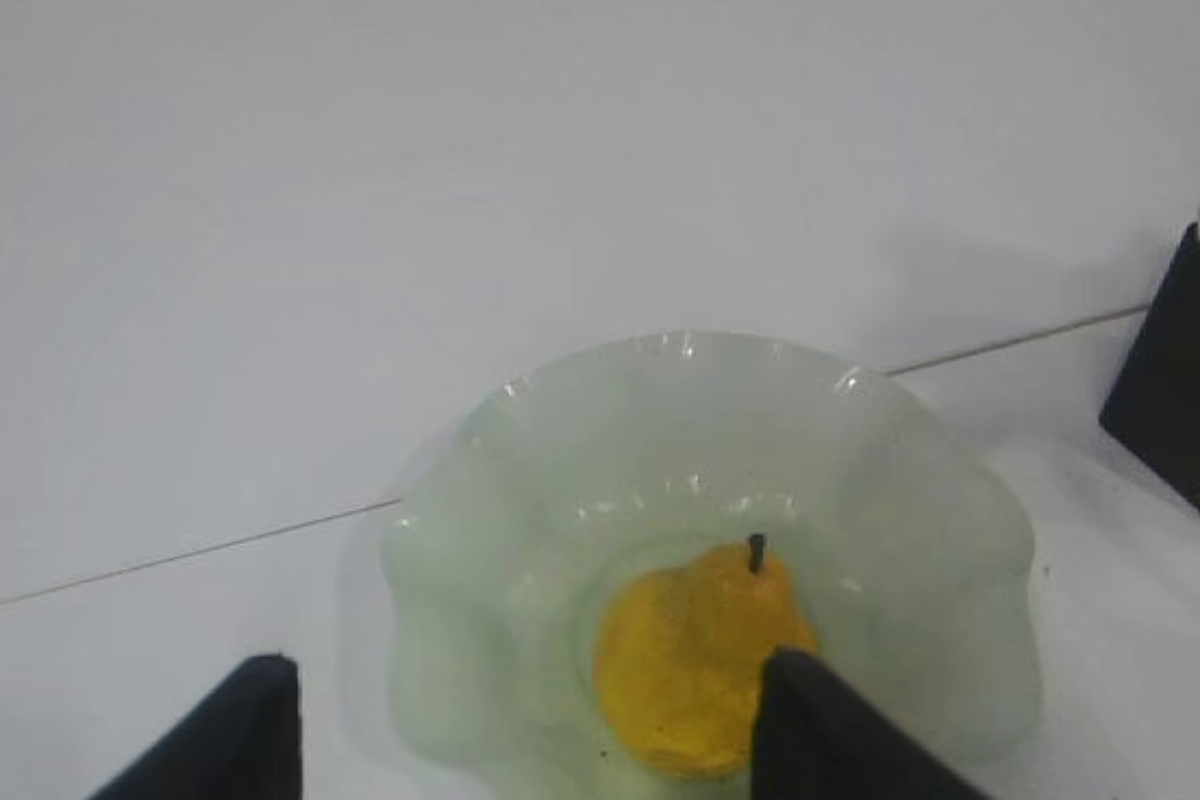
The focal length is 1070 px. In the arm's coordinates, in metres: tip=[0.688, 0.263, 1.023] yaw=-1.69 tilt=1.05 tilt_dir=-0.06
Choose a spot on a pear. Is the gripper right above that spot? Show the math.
Pear: at (696, 657)
Spot straight below the gripper: below the image
Gap right in the image ≈ 0.036 m
Gap up in the image ≈ 0.104 m
Image right, in the arm's axes = (cos(yaw), sin(yaw)) = (cos(-1.69), sin(-1.69)) = (-0.119, -0.993)
Image up, in the arm's axes = (-sin(yaw), cos(yaw)) = (0.993, -0.119)
Move = gap right × image right + gap up × image up = 0.036 × (-0.119, -0.993) + 0.104 × (0.993, -0.119) = (0.099, -0.048) m
Goal = tip + move = (0.688, 0.263) + (0.099, -0.048) = (0.787, 0.215) m
Distance to move = √(0.099² + (-0.048)²) = 0.110 m
Lined up (within 0.02 m)? 0.110 ≥ 0.02, so no
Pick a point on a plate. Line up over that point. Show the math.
Plate: at (896, 461)
Spot straight below the gripper: below the image
Gap right in the image ≈ 0.117 m
Gap up in the image ≈ 0.191 m
Image right, in the arm's axes = (cos(yaw), sin(yaw)) = (cos(-1.69), sin(-1.69)) = (-0.119, -0.993)
Image up, in the arm's axes = (-sin(yaw), cos(yaw)) = (0.993, -0.119)
Move = gap right × image right + gap up × image up = 0.117 × (-0.119, -0.993) + 0.191 × (0.993, -0.119) = (0.176, -0.139) m
Goal = tip + move = (0.688, 0.263) + (0.176, -0.139) = (0.864, 0.124) m
Distance to move = √(0.176² + (-0.139)²) = 0.224 m
Lined up before moving (within 0.02 m)? 0.224 ≥ 0.02, so no
